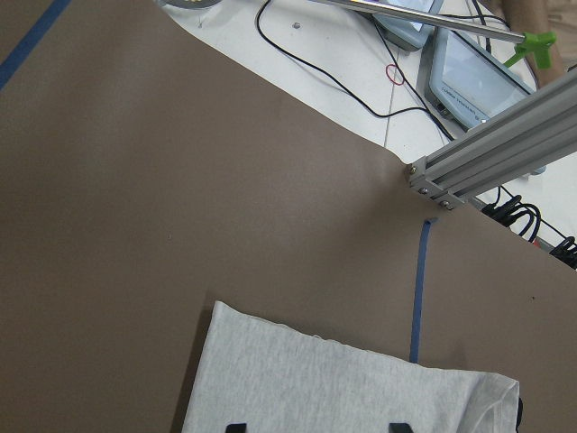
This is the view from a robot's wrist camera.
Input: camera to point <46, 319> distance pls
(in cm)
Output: I'd estimate 25.8 centimetres.
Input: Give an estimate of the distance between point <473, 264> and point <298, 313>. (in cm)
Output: My estimate is 24.3 centimetres.
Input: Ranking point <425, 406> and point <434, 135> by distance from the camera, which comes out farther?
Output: My answer is point <434, 135>.
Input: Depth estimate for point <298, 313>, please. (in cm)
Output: Roughly 34.7 centimetres.
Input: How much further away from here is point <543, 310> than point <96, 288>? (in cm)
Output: I'd say 23.6 centimetres.
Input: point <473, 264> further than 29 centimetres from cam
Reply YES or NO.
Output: YES.
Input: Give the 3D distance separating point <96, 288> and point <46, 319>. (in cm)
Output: About 3.4 centimetres.
